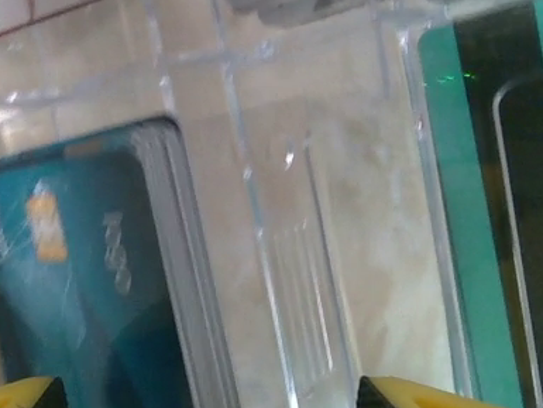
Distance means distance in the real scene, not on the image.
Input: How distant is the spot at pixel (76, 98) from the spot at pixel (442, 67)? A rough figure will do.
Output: 7 inches
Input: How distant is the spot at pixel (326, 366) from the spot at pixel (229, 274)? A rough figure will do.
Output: 2 inches
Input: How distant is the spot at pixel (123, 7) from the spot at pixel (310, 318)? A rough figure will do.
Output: 4 inches
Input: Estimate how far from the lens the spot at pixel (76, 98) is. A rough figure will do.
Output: 5 inches
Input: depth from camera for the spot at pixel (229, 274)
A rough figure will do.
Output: 6 inches
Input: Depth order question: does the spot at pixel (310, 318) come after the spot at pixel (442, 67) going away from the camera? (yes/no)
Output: no
